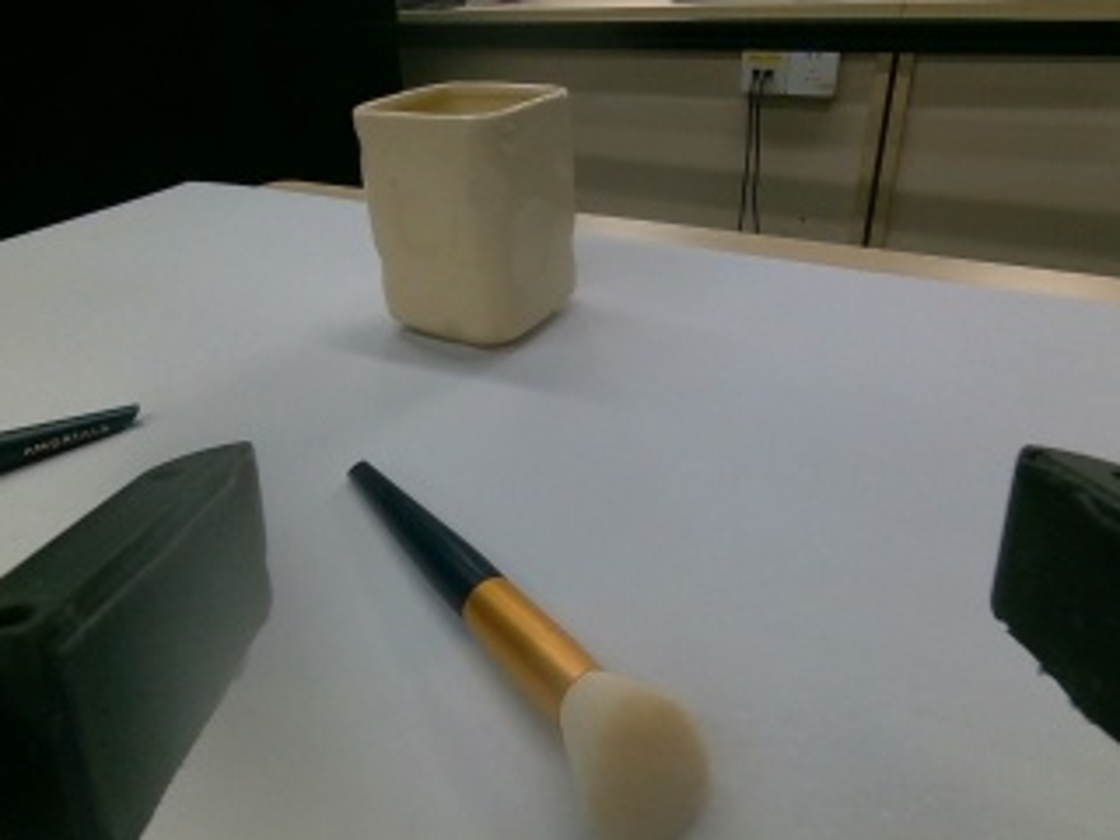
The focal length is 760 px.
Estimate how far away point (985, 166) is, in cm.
131.3
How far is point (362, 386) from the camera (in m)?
0.34
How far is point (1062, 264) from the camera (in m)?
1.34
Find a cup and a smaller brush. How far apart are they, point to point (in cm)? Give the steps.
Cup: pixel (463, 141), depth ≈ 31.2 cm
Smaller brush: pixel (635, 747), depth ≈ 15.6 cm
Offset across the image ≈ 18.9 cm
Depth offset = 31.2 − 15.6 = 15.6 cm
Total distance = √(offset across the image² + depth offset²) = √(18.9² + 15.6²) = 24.5 cm
